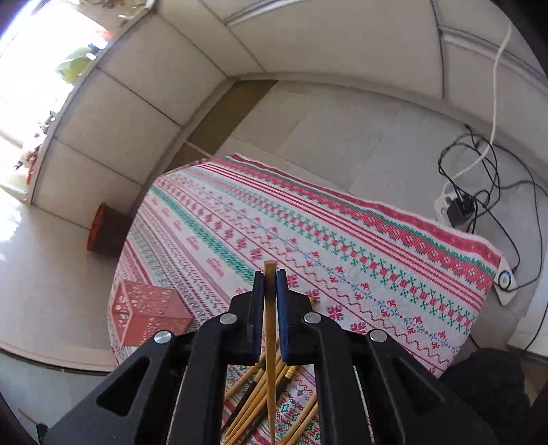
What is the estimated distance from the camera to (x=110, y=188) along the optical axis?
2.992 feet

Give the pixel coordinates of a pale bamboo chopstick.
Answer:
[270, 342]

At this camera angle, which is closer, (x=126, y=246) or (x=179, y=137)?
(x=126, y=246)

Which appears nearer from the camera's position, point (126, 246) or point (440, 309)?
point (440, 309)

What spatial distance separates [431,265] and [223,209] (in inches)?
10.71

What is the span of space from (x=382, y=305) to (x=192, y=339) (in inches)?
6.12

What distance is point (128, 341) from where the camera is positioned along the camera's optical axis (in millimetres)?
197

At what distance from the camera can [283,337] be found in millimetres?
72

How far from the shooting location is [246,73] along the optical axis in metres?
0.866

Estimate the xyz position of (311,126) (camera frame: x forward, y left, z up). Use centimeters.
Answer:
(62.5, -13.2, 32.4)

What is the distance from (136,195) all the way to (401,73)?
4.377ft

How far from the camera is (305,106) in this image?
2.207 ft

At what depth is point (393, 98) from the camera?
1.600 ft

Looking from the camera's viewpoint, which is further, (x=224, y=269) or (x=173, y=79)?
(x=173, y=79)

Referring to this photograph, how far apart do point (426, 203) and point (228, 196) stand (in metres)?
0.412

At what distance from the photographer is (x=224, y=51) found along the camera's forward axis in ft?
2.393

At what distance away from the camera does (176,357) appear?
61 mm

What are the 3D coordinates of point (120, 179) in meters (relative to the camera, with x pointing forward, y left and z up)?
(0.933, 0.827, 0.256)
